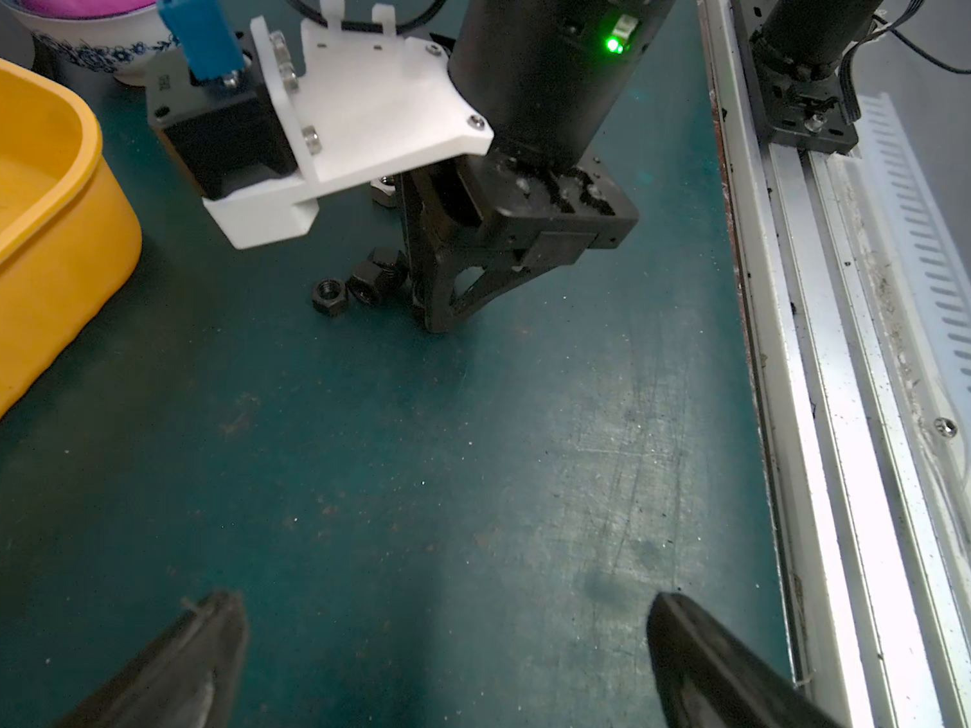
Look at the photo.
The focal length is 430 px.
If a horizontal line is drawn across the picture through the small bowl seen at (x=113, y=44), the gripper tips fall below it.
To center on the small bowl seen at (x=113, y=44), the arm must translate left.
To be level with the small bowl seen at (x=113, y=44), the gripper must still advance 23.6 centimetres.
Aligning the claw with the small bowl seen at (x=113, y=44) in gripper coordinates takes 19.0 centimetres to the left and 13.5 centimetres up.
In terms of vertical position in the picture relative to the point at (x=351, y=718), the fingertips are further up.
